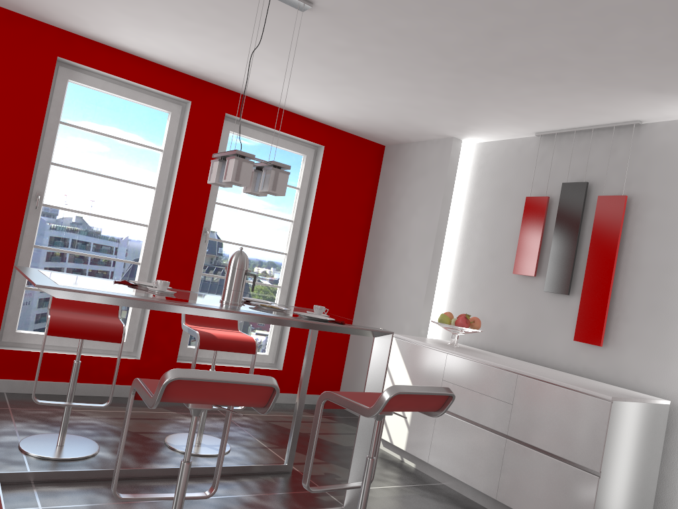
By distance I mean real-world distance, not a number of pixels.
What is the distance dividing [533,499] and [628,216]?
1903 mm

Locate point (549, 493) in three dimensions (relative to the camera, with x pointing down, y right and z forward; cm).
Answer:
(132, 116, 324)

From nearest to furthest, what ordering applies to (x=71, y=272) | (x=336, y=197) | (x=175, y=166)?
(x=71, y=272), (x=175, y=166), (x=336, y=197)

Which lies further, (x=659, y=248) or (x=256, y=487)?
(x=659, y=248)

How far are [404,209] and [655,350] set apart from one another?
2497 mm

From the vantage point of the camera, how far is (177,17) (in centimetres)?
358

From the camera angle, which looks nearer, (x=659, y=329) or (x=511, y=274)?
(x=659, y=329)

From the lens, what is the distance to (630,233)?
3.83 meters

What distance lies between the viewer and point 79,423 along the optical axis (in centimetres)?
376

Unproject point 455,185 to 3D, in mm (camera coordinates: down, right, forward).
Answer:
(-618, 1038, 5246)

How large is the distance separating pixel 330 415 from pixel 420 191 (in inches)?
85.1

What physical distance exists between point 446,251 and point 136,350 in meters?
2.75

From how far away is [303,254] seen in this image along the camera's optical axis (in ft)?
17.8

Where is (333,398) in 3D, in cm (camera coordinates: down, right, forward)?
(61, -2, 249)

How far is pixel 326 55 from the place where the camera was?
3.74 meters

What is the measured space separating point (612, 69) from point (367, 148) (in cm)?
283

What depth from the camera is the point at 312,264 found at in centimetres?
547

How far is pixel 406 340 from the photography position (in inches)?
174

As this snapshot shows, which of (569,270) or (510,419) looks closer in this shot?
(510,419)

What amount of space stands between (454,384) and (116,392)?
2.58 meters

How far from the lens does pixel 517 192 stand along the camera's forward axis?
466 centimetres

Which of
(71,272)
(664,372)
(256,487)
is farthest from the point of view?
(71,272)

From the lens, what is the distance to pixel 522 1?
104 inches
